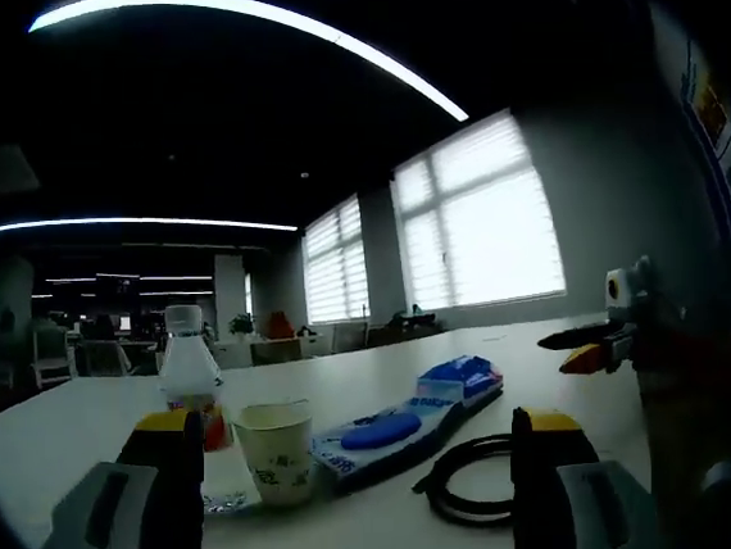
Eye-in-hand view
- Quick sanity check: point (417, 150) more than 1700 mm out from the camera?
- yes
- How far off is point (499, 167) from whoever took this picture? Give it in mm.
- 2434 mm
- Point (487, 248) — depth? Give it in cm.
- 258.3 cm
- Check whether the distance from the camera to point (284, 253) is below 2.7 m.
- no
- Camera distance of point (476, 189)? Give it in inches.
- 104.8 in
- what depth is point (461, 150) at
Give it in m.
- 2.788 m
